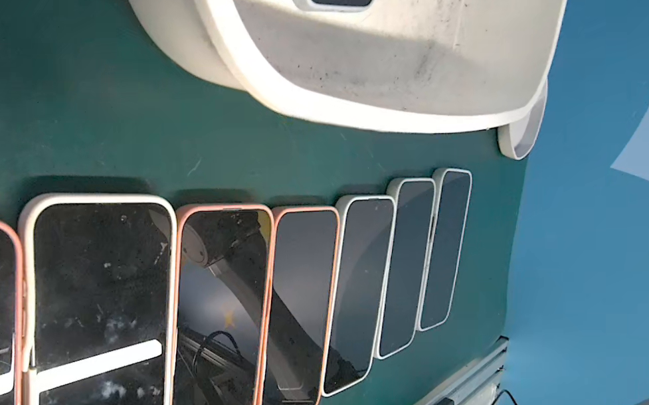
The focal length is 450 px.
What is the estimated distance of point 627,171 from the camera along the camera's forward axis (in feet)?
2.21

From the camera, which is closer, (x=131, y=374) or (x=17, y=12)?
(x=17, y=12)

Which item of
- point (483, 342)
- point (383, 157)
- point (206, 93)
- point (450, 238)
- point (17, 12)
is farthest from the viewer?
point (483, 342)

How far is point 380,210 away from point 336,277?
0.225 feet

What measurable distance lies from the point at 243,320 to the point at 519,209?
543 mm

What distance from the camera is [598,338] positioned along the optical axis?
0.71 m

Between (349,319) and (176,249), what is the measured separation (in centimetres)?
19.7

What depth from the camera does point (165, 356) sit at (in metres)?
0.22

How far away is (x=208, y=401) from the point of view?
0.25 metres

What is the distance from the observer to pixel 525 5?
15.49 inches

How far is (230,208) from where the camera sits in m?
0.24

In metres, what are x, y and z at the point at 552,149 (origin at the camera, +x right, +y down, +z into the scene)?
(0.280, -0.060, 0.705)

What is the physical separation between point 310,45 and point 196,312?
0.17 m

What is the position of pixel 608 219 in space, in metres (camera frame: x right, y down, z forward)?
(0.338, 0.026, 0.689)

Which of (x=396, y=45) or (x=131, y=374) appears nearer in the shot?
(x=131, y=374)

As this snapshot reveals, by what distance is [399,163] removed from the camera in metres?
0.41

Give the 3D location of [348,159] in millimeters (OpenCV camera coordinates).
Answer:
(13, -28, 351)

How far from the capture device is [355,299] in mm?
380

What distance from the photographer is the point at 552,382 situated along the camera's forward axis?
74.4cm

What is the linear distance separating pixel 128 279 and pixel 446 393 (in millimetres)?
504

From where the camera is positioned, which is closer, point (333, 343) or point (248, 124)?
point (248, 124)

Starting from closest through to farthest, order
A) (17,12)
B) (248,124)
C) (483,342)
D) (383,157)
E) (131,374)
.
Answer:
(17,12)
(131,374)
(248,124)
(383,157)
(483,342)

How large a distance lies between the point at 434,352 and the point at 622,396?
31.3 centimetres
